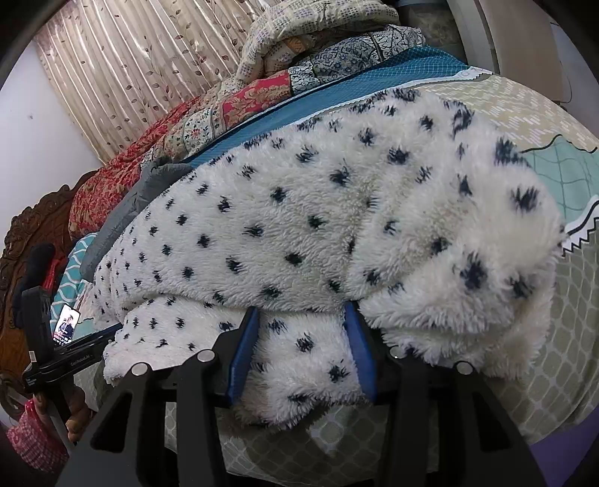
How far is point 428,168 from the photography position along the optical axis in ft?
0.267

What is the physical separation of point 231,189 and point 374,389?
0.367 ft

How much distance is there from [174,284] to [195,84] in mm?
1365

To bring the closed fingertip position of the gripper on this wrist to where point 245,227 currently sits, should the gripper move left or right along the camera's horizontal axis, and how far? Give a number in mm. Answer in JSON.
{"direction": "left", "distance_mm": 29}

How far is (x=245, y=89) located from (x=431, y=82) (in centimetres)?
55.5

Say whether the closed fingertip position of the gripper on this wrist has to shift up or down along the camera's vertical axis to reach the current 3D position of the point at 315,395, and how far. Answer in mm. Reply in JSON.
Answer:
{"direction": "down", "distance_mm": 25}

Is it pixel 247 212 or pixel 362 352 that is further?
pixel 247 212

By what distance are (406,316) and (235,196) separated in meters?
0.098

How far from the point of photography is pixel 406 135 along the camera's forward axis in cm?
8.7

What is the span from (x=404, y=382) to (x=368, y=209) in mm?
72

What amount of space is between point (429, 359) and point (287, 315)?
0.071 metres

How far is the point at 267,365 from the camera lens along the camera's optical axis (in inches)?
3.75

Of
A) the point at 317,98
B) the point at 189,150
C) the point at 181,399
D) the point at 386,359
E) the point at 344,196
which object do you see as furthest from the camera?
the point at 189,150

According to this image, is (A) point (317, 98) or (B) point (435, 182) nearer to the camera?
(B) point (435, 182)

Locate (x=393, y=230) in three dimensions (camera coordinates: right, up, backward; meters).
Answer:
(0.038, 0.010, -0.089)

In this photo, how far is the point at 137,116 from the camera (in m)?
0.976

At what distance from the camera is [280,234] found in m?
0.109

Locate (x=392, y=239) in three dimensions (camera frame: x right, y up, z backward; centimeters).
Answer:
(3.7, 0.6, -8.9)

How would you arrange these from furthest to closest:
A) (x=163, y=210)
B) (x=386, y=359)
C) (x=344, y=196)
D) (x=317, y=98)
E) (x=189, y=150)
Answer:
(x=189, y=150)
(x=317, y=98)
(x=163, y=210)
(x=344, y=196)
(x=386, y=359)

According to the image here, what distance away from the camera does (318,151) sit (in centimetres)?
10.2

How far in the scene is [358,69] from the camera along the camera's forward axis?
48.9 cm

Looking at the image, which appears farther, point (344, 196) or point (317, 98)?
point (317, 98)

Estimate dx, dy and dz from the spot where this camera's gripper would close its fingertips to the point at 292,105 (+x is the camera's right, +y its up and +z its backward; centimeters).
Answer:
(-2.4, 42.3, -38.2)

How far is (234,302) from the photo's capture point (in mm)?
118

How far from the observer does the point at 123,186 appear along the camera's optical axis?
0.729 meters

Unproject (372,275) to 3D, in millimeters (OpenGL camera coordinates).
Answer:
(31, -9, -96)

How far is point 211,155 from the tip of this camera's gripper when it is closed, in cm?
60.0
